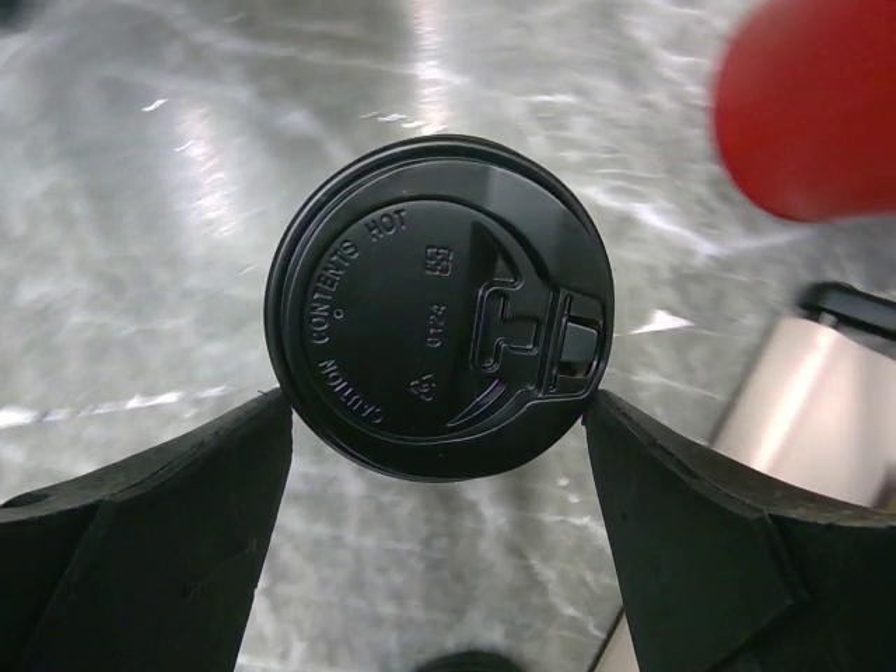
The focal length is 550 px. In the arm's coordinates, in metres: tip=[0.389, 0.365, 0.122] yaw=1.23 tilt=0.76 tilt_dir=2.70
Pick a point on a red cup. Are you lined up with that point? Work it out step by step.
Red cup: pixel (804, 105)
Where the gripper would land if lowered vertically: (438, 401)
Offset right in the picture: about 0.133 m
Offset up in the picture: about 0.094 m
Picture right, in the arm's axes = (cos(yaw), sin(yaw)) = (cos(1.23), sin(1.23)) = (0.334, 0.942)
Picture up, in the arm's axes = (-sin(yaw), cos(yaw)) = (-0.942, 0.334)
Move = offset right * picture right + offset up * picture up = 0.133 * (0.334, 0.942) + 0.094 * (-0.942, 0.334) = (-0.044, 0.157) m
New position = tip + move = (0.389, 0.365) + (-0.044, 0.157) = (0.345, 0.522) m
Length of the move = sqrt((-0.044)^2 + 0.157^2) = 0.163 m
Lined up (within 0.02 m)? 0.163 >= 0.02, so no
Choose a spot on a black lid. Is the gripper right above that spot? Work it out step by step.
Black lid: pixel (440, 297)
Where the gripper would land if lowered vertically: (438, 401)
Offset right in the picture: about 0.000 m
Offset up in the picture: about 0.029 m
Picture right, in the arm's axes = (cos(yaw), sin(yaw)) = (cos(1.23), sin(1.23)) = (0.334, 0.942)
Picture up, in the arm's axes = (-sin(yaw), cos(yaw)) = (-0.942, 0.334)
Move = offset right * picture right + offset up * picture up = 0.000 * (0.334, 0.942) + 0.029 * (-0.942, 0.334) = (-0.027, 0.010) m
New position = tip + move = (0.389, 0.365) + (-0.027, 0.010) = (0.362, 0.375) m
Length of the move = sqrt((-0.027)^2 + 0.010^2) = 0.029 m
Lined up (within 0.02 m)? 0.029 >= 0.02, so no
